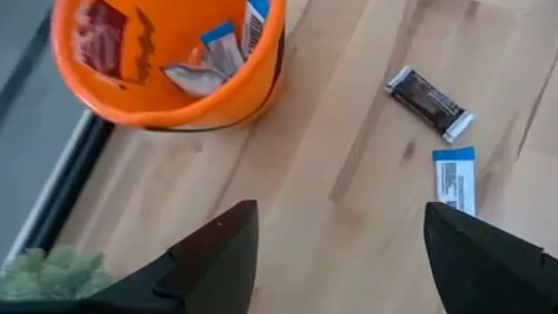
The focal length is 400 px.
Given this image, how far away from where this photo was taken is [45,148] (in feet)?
4.868

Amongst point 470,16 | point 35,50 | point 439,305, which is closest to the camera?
point 439,305

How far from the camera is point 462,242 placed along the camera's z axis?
82mm

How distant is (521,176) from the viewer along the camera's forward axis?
32.4cm

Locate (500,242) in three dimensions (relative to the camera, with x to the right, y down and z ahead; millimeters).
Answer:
(44, 17, 78)

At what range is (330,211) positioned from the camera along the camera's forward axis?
358mm

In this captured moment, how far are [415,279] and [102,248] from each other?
29.6cm

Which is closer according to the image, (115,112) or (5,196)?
(115,112)

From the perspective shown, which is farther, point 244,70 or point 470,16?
point 470,16

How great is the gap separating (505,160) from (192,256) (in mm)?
330

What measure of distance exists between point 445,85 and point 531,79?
0.073 m

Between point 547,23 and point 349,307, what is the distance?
0.305 m

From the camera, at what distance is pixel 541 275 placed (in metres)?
0.064

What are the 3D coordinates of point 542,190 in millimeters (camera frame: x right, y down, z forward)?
(218, 27, 318)

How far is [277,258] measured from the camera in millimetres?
363

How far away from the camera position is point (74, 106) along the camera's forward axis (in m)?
1.485

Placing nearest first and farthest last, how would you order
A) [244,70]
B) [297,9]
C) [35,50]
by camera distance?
[244,70] → [297,9] → [35,50]

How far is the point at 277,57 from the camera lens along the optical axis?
0.931ft

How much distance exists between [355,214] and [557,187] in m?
0.168

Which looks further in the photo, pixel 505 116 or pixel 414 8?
pixel 414 8

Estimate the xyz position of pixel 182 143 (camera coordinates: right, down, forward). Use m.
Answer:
(-0.094, -0.013, 0.405)

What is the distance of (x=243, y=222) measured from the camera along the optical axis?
0.091 m

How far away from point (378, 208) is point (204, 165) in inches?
6.63
